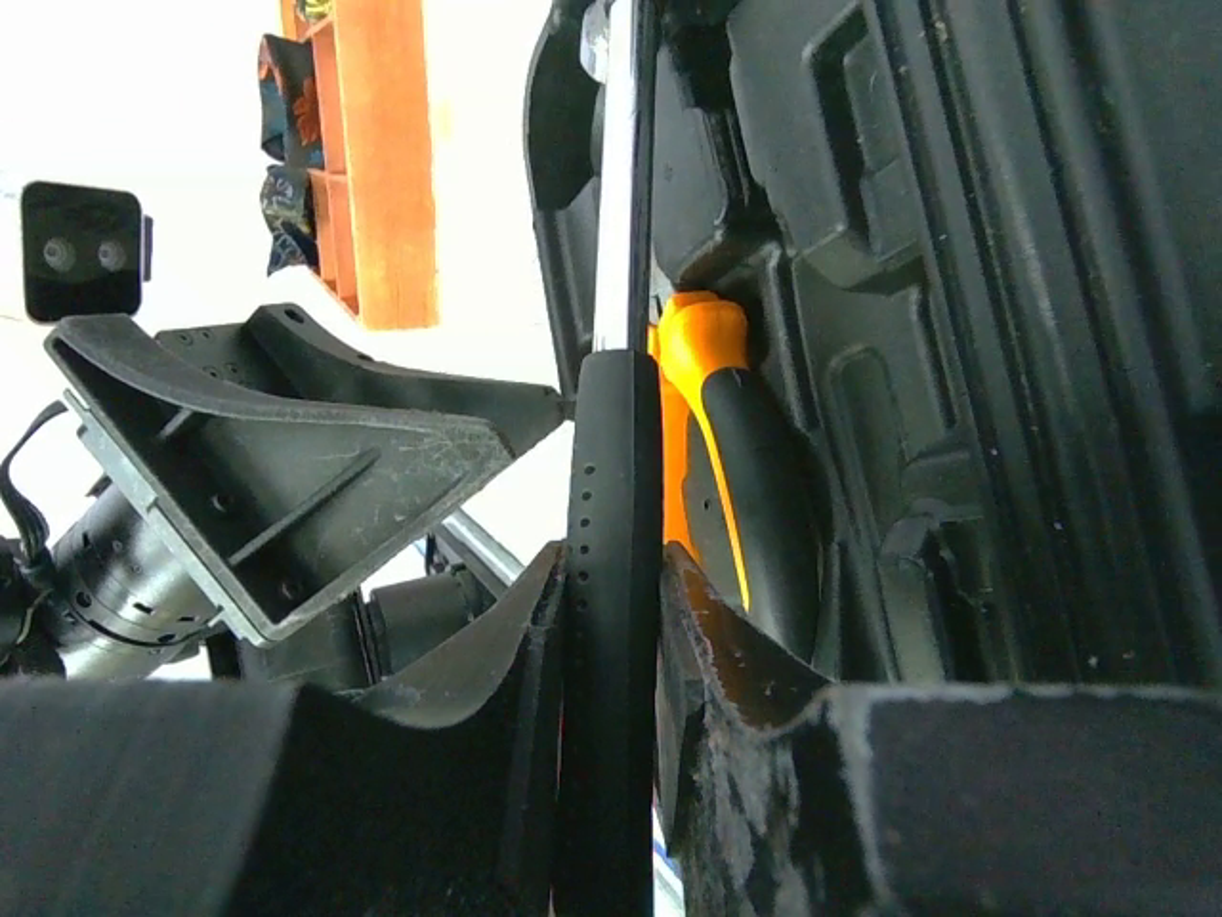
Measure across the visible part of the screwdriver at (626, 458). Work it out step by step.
Real size ≈ 1.5 cm
Endpoints: (573, 457), (658, 459)
Size in the image = sqrt((658 - 573)^2 + (459 - 457)^2) = 85 px
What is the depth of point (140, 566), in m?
0.232
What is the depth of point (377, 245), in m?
0.441
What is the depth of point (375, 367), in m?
0.260
